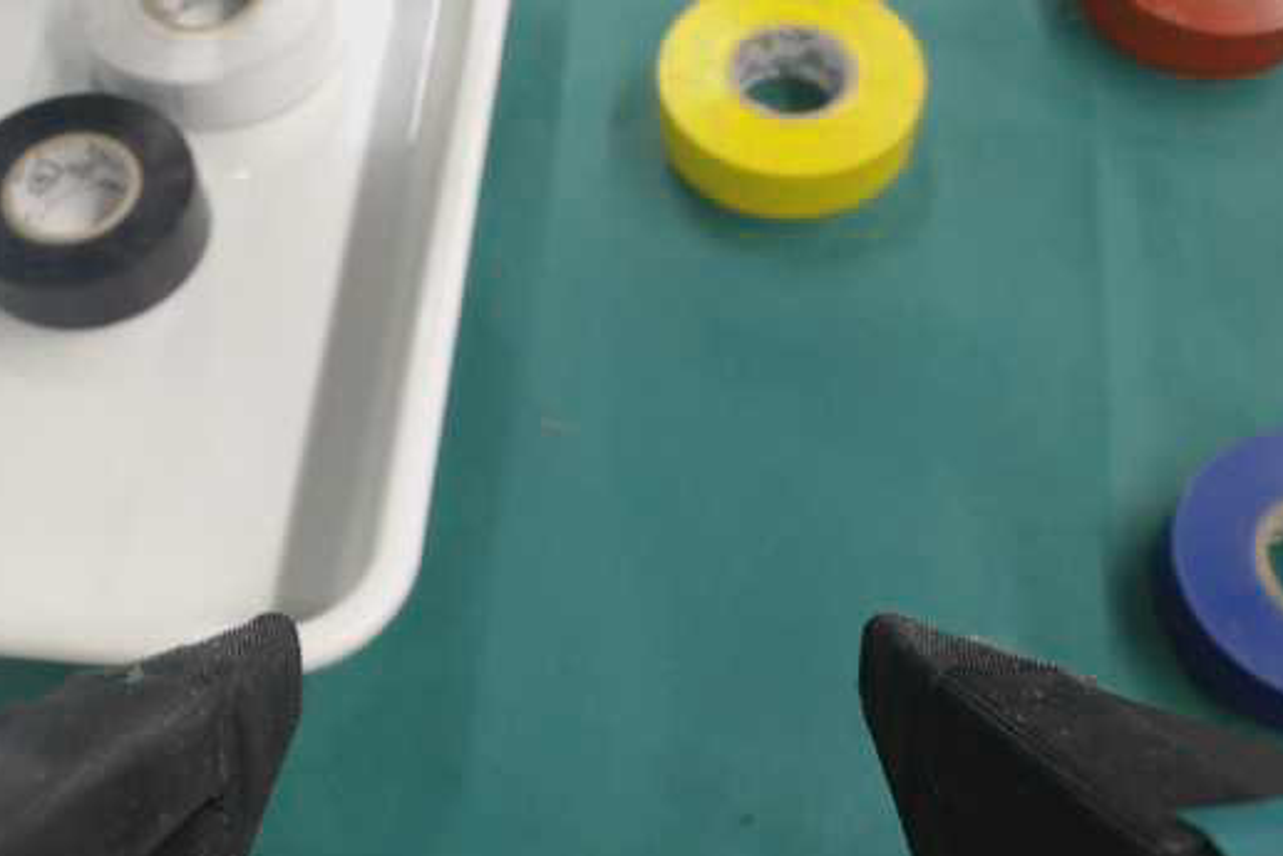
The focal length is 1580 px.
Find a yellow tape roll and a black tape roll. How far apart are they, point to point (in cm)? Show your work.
Yellow tape roll: at (815, 155), depth ~ 43.0 cm
Black tape roll: at (75, 204), depth ~ 43.7 cm
Difference in the image plane ~ 20.4 cm
Depth difference = 43.7 - 43.0 = 0.7 cm
Distance = sqrt(difference in the image plane**2 + depth difference**2) = sqrt(20.4**2 + 0.7**2) = 20.4 cm
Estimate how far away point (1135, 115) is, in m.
0.457
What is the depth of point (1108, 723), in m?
0.122
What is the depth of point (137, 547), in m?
0.400
